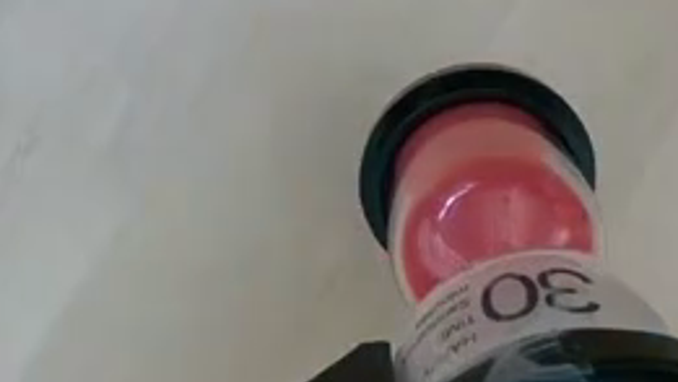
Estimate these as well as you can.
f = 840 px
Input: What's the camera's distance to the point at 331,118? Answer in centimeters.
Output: 20.1 cm from the camera.
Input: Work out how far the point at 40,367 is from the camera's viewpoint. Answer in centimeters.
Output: 20.1 cm or so.
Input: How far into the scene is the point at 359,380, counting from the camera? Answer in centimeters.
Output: Around 9.3 cm.
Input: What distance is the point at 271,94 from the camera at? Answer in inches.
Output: It's about 7.9 in away.
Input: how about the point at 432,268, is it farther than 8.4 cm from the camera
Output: Yes
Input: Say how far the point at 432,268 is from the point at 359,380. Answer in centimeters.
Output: Best guess: 4.6 cm.
